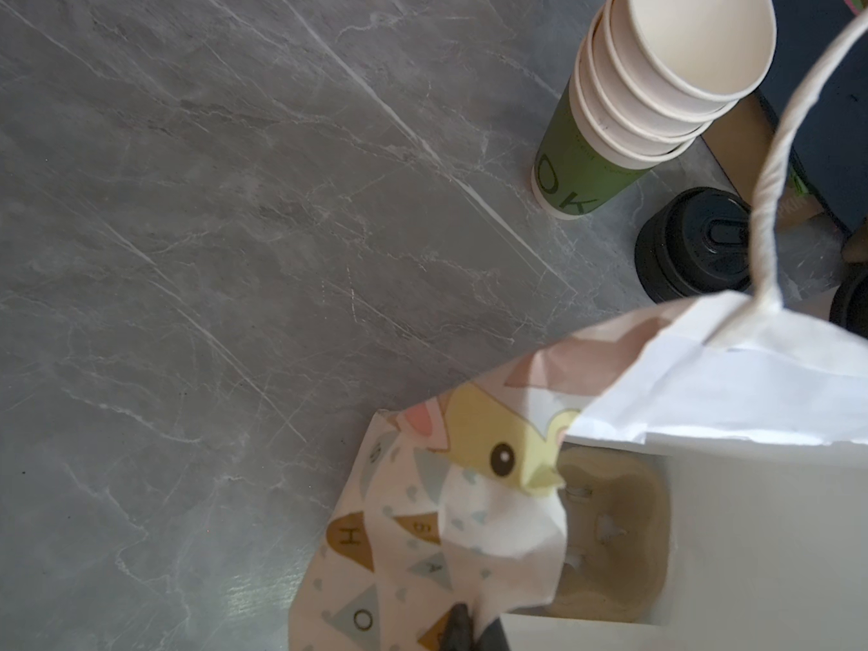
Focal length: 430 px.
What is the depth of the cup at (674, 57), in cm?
22.8
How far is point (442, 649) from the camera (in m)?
0.079
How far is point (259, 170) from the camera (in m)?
0.314
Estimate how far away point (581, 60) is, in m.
0.252
